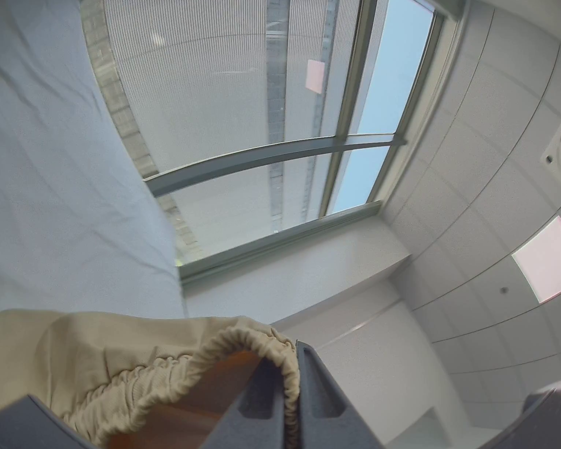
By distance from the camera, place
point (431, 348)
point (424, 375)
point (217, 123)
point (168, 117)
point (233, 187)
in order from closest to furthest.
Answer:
point (168, 117) → point (217, 123) → point (233, 187) → point (424, 375) → point (431, 348)

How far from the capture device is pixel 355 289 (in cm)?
218.6

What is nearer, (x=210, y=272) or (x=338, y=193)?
(x=210, y=272)

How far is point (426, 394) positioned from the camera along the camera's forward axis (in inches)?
61.45

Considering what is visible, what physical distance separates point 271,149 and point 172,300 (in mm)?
1286

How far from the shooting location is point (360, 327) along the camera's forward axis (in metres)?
2.271

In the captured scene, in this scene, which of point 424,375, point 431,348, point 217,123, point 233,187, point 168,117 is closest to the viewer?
point 168,117

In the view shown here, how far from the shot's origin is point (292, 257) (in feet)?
7.116

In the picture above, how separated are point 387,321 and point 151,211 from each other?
3084mm

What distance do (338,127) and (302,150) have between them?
468 millimetres

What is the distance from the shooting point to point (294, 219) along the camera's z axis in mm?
2274

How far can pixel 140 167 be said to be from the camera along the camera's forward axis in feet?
3.796

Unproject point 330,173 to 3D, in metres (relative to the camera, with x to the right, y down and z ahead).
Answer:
(0.514, -0.539, 1.920)

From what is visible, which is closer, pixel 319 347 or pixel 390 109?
pixel 390 109

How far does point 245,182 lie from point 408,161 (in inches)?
73.22

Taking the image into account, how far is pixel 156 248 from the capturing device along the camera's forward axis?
3.266ft

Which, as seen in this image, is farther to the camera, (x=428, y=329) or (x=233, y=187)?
(x=428, y=329)

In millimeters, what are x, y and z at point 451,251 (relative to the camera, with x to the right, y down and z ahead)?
(1880, 251, 1615)

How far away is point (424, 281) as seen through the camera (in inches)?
81.19

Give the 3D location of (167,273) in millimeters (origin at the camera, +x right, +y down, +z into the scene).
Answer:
(-681, 279, 1008)

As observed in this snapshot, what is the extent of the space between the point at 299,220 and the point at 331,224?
1.426ft

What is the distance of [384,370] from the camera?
6.123 ft

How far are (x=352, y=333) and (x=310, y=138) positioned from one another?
2.430m
